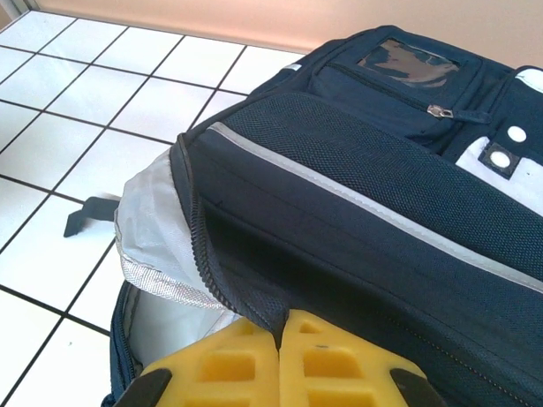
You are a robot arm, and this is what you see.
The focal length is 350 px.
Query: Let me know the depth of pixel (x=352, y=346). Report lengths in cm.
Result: Looking through the camera, pixel (x=352, y=346) is about 7.1 centimeters away.
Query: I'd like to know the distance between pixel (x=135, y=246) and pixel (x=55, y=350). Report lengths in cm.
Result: A string stretched from pixel (x=135, y=246) to pixel (x=55, y=350) would measure 23.9 centimeters.
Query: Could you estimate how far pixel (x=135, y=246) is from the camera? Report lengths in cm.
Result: Along the camera's viewing axis, pixel (x=135, y=246) is 10.3 centimeters out.
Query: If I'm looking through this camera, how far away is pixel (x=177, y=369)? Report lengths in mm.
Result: The distance from the camera to pixel (x=177, y=369) is 64 millimeters.
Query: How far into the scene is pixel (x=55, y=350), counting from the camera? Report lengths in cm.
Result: Seen from the camera, pixel (x=55, y=350) lies at a depth of 27.4 centimeters.
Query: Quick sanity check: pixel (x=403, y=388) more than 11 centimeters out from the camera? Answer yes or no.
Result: No.
